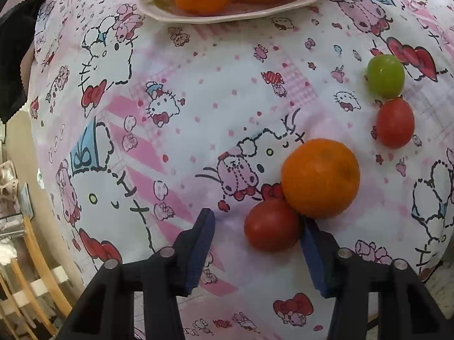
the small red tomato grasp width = 31 millimeters.
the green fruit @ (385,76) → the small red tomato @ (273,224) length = 121 millimeters.
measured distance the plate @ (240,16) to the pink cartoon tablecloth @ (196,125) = 80 millimeters.
